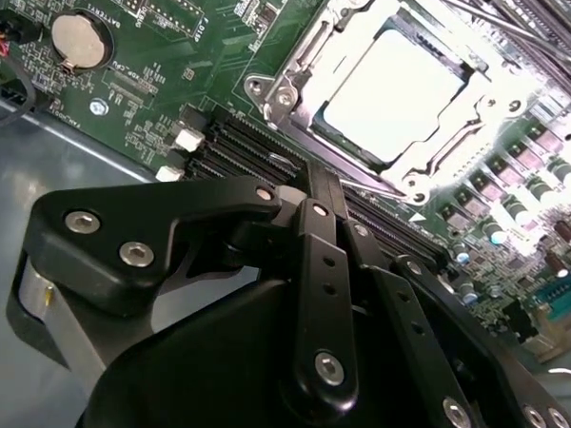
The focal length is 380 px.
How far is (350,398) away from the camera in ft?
0.206

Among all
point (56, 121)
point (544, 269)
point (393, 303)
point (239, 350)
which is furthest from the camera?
point (544, 269)

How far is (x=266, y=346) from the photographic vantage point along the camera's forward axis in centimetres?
7.3

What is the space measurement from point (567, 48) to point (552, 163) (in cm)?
5.2

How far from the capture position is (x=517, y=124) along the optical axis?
0.530 feet

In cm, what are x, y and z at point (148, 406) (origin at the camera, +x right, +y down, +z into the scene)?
(-2.0, 2.8, 5.5)

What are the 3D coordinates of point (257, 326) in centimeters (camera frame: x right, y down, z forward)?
(-0.6, 2.3, 7.7)

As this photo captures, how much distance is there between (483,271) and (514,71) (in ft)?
0.368

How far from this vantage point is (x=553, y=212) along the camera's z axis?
18.7 cm

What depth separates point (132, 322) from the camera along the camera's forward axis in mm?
74

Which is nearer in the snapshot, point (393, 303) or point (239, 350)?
point (239, 350)

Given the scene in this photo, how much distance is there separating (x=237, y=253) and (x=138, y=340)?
44 millimetres

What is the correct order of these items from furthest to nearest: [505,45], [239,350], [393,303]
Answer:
[505,45], [393,303], [239,350]

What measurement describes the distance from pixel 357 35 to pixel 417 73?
1.09 inches

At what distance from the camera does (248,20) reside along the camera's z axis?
0.143 metres

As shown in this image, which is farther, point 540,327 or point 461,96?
point 540,327

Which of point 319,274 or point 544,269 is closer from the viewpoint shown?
point 319,274

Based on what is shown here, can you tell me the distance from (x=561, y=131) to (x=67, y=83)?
0.707 ft

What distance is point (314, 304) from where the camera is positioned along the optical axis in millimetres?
78

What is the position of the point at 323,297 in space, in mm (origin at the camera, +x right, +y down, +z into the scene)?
(8, 18, 81)

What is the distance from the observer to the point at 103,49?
145 mm

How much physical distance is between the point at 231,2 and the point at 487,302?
21.2 cm

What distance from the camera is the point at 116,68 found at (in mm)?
155
